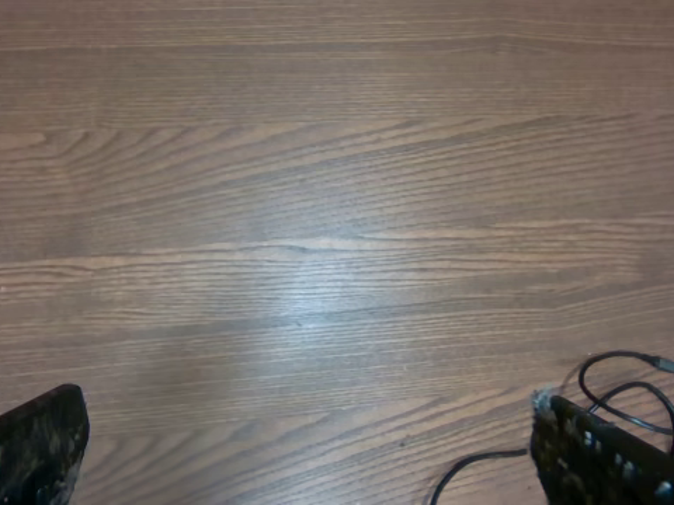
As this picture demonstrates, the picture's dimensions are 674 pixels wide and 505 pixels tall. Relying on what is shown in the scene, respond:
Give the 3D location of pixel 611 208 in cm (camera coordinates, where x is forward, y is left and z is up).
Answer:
(51.2, -30.1, 4.9)

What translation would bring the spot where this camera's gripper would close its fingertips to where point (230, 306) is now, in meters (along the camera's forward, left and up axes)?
(0.324, 0.093, -0.016)

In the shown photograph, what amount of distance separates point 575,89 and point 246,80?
374 millimetres

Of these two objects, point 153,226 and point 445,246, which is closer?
point 153,226

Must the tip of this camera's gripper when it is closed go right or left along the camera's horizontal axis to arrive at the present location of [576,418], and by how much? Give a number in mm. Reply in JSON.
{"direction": "right", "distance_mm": 49}

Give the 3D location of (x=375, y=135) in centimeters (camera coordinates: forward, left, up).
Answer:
(47.9, -4.0, 12.2)

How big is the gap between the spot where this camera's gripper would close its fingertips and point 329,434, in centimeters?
34.4

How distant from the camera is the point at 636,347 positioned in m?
0.485

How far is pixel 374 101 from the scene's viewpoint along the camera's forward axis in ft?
1.595

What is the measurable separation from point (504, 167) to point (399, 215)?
0.133 metres

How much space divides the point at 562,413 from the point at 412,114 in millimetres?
442

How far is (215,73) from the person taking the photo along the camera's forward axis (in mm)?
460

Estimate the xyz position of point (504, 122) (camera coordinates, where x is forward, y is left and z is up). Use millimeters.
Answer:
(510, -184, 143)

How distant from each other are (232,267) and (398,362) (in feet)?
0.594

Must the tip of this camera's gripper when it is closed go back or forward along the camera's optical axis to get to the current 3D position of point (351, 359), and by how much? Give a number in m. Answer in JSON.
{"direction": "forward", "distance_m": 0.334}

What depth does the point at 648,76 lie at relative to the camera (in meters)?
0.558

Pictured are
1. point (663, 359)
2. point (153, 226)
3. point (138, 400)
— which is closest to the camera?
point (138, 400)

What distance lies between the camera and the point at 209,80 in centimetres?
45.8

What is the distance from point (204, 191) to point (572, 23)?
47.7 centimetres

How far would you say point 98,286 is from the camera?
1.315ft

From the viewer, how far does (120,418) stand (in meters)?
0.384

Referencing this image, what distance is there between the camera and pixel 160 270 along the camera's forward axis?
413 mm

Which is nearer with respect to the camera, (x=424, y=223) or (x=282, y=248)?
(x=282, y=248)

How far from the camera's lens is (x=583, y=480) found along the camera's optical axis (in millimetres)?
83

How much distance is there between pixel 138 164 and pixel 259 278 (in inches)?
6.27

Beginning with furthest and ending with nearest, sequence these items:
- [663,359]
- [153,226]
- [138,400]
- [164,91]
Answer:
[663,359], [164,91], [153,226], [138,400]
